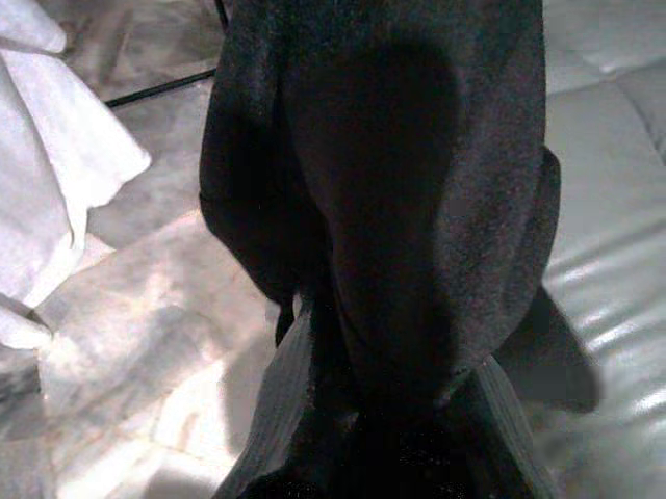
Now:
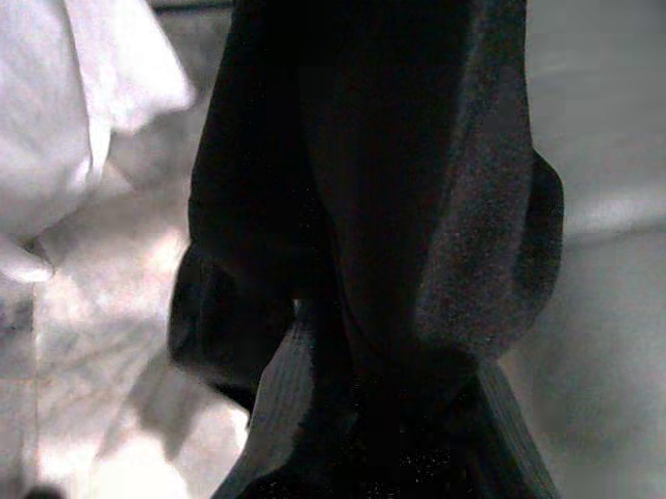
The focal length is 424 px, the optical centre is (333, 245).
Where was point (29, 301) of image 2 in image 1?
[34, 366]
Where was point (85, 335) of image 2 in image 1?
[88, 384]
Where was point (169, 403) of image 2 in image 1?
[171, 427]
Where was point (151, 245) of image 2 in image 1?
[136, 293]
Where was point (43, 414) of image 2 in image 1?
[58, 464]
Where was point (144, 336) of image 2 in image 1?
[140, 372]
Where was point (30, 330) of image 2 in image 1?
[38, 390]
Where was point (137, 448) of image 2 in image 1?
[149, 475]
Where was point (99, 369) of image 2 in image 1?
[104, 411]
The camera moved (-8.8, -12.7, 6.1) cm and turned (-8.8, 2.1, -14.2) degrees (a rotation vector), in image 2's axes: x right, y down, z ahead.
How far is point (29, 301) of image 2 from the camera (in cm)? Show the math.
In image 1: (34, 366)
Lens distortion: small
Without the rotation = (34, 366) rotated by (8.8, -2.1, 14.2) degrees = (3, 222)
Parallax in y = 222 - 301 = -79 px
Pixels from centre = 222 - 245 = -23 px
Depth = (focal length * move down - pixels from centre * move ahead) / parallax = (424 * (-12.7) - (-23) * 6.1) / (-79) = (-5384.8 - (-140.3)) / (-79) = -5244.5 / (-79) = 66.4 cm
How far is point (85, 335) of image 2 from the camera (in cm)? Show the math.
In image 1: (88, 384)
Lens distortion: small
Without the rotation = (88, 384) rotated by (8.8, -2.1, 14.2) degrees = (55, 253)
Parallax in y = 253 - 335 = -82 px
Pixels from centre = 253 - 245 = 8 px
Depth = (focal length * move down - pixels from centre * move ahead) / parallax = (424 * (-12.7) - 8 * 6.1) / (-82) = (-5384.8 - 48.8) / (-82) = -5433.6 / (-82) = 66.3 cm
